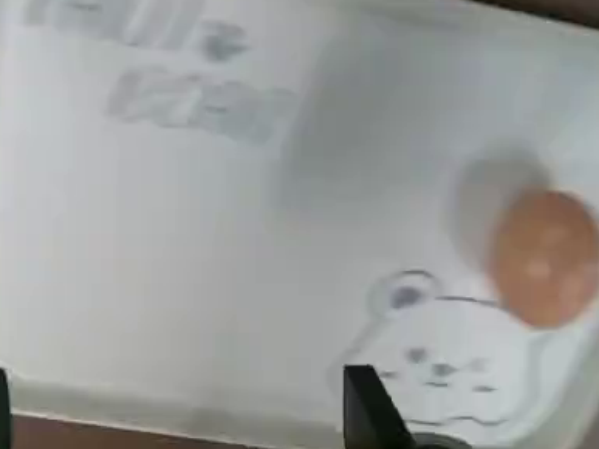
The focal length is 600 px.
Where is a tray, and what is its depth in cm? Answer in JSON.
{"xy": [231, 166], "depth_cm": 24.5}
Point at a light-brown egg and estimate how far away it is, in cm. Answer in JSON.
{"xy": [547, 248], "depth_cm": 24.2}
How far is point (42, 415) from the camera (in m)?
0.283
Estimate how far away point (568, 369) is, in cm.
29.0
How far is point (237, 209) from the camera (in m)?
0.252
